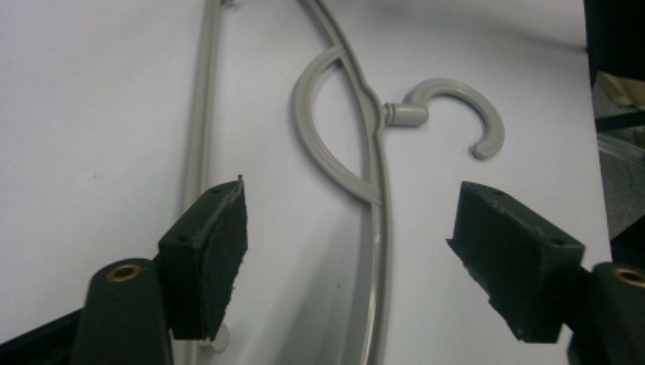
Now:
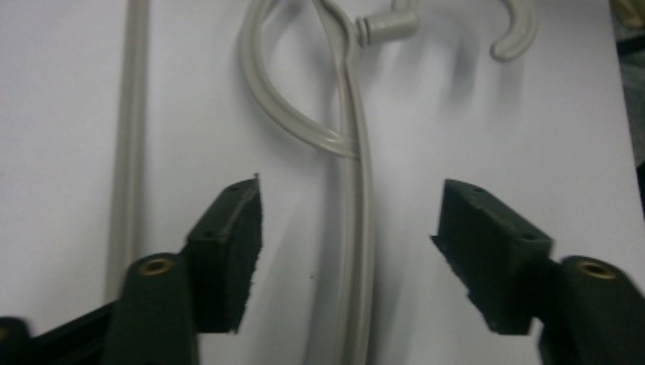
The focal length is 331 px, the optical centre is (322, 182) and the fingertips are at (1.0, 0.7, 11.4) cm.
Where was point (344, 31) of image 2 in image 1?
[376, 108]
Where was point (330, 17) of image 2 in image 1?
[366, 96]
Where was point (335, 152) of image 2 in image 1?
[366, 198]
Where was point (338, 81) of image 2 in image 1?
[369, 147]
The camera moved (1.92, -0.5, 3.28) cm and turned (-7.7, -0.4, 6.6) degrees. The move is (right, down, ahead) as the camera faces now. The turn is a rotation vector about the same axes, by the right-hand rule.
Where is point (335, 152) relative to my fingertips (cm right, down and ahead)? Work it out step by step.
Match in image 1: (366, 198)
Lens distortion: small
Without the rotation = (366, 198) rotated by (7.7, 0.4, -6.6) degrees = (367, 148)
Parallax in x = 367 - 335 = 32 px
Pixels from centre = 367 - 322 = 45 px
Depth = (focal length * move right - pixels from centre * move ahead) / parallax = (331 * 1.92 - 45 * 3.28) / 32 = (635.52 - 147.6) / 32 = 487.92 / 32 = 15.2 cm
Right of the camera = (x - centre x) * depth / focal length = (335 - 322) * 15.2 / 331 = 0.6 cm
Down from the camera = (y - centre y) * depth / focal length = (152 - 182) * 15.2 / 331 = -1.4 cm
Offset = (right, down, depth) - fingertips = (0.6, -1.4, 15.2) - (1.0, 0.7, 11.4) = (-0.4, -2.1, 3.8) cm
Would the fingertips close on that exact spot? no
